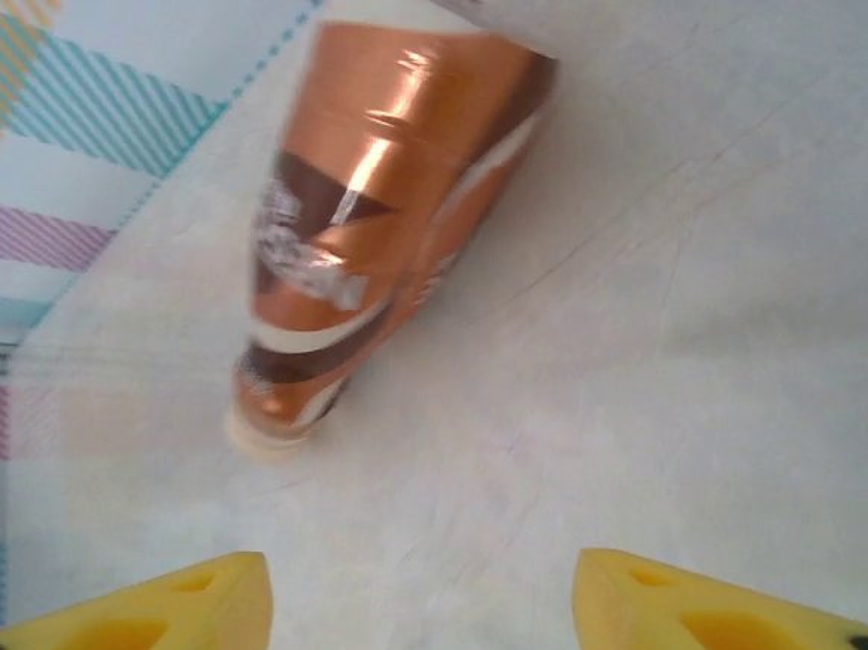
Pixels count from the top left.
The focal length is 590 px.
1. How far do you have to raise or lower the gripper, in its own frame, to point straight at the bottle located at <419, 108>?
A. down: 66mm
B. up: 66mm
B.
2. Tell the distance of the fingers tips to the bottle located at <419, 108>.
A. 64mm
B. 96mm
B.
